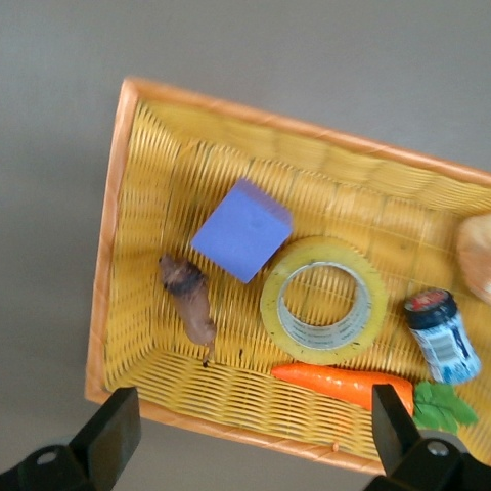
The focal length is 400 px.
[request] Is the yellow basket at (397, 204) beyond where the jaws end up after a 10 cm advance along their pointing direction?
Options: Yes | No
[reply] Yes
[request] How far does the hand have to reach forward to get level with the purple block?
Options: 17 cm | 66 cm | 33 cm
[reply] 17 cm
[request] By how much should the gripper move forward to bring its tips level with the tape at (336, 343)?
Options: 20 cm | 14 cm | 7 cm | 10 cm
[reply] 20 cm
